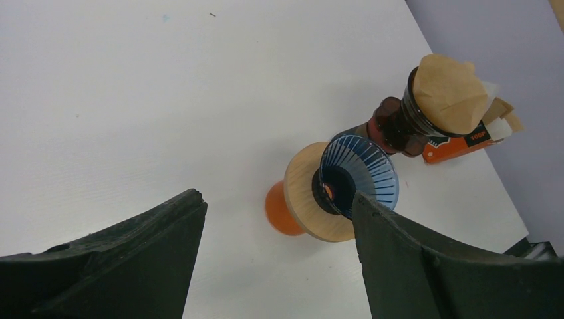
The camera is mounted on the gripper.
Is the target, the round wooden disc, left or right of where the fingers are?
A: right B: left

A: right

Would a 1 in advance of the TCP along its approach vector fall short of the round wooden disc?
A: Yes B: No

A: Yes

